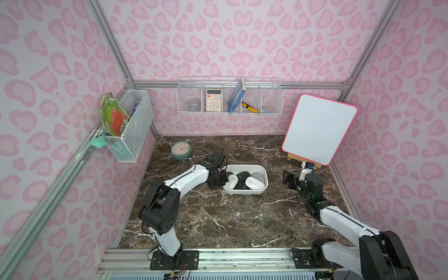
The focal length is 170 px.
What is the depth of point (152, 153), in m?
1.14
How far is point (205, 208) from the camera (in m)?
0.90
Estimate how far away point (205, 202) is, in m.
0.92
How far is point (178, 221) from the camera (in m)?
0.86
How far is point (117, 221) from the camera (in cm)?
86.4
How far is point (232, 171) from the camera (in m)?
1.03
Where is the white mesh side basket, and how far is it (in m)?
(127, 147), 0.744 m
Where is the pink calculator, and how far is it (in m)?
(213, 96), 0.962 m
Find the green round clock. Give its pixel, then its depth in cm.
(180, 150), 111.7 cm
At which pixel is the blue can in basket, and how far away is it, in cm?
(136, 103), 89.5 cm
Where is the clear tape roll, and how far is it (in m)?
(192, 107), 0.996 m
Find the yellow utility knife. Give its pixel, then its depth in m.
(249, 107), 0.988 m
